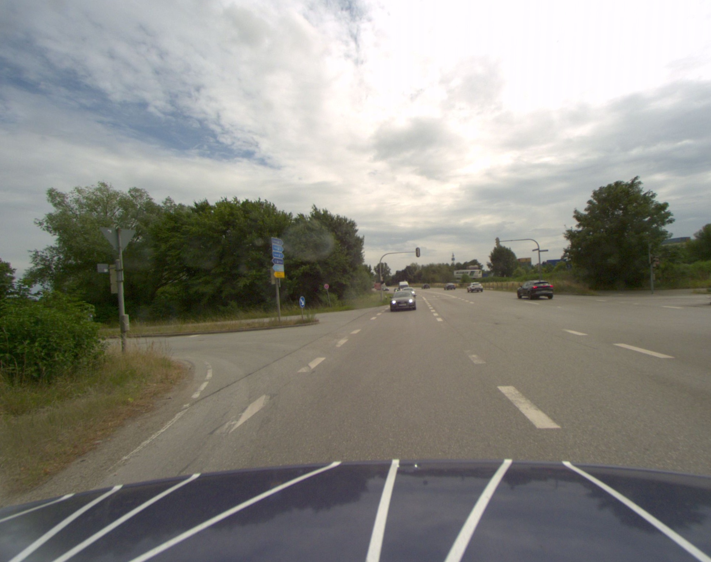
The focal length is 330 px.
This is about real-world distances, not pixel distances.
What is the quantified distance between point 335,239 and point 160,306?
17.1 meters

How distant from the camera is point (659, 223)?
27393 millimetres

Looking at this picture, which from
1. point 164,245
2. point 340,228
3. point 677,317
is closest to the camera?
point 677,317

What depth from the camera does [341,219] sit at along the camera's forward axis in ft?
122

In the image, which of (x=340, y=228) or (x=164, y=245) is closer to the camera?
(x=164, y=245)

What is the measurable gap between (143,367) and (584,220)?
37.8 metres

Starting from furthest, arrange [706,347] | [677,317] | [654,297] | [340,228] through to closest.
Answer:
[340,228]
[654,297]
[677,317]
[706,347]

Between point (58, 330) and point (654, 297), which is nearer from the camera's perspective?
point (58, 330)

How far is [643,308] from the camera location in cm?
1420

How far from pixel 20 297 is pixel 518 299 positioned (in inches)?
1018

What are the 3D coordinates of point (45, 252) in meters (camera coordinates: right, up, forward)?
(-26.53, 2.34, 32.75)

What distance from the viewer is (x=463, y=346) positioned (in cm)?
847

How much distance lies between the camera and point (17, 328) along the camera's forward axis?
21.0ft

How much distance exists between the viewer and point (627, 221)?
1111 inches

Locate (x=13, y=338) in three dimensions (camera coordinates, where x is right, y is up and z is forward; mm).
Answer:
(-5680, -992, 6366)

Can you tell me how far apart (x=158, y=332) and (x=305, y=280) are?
14927 millimetres

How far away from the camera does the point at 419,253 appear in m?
35.7

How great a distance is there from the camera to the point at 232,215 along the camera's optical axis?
34.1 meters

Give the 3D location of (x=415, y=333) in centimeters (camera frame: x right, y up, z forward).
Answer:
(220, -186, 1158)

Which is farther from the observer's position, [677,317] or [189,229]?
[189,229]

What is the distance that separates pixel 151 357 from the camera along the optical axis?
336 inches

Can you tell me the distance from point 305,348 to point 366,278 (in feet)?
167

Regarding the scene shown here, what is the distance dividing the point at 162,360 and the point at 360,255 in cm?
3119
